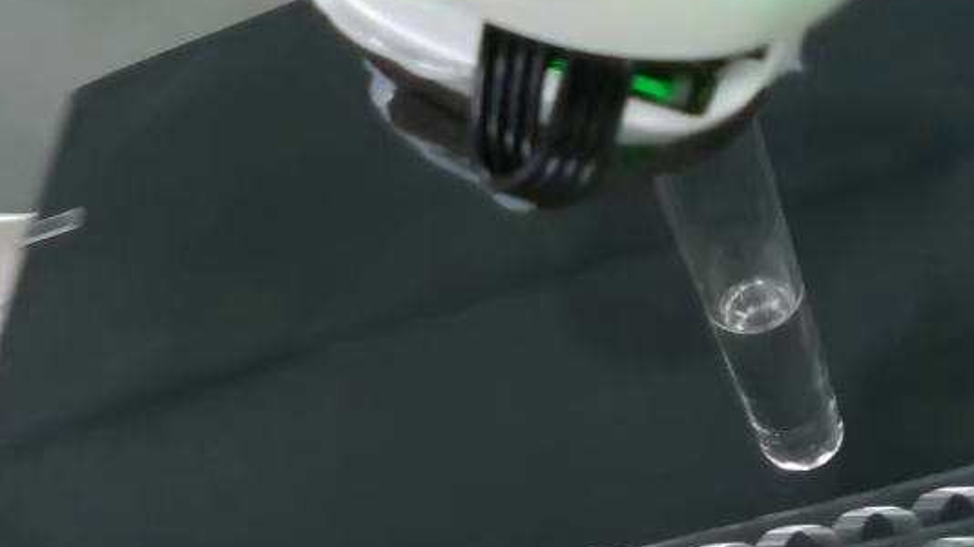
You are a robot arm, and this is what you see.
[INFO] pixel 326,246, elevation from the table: 0.00 meters
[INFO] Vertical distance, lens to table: 0.41 meters
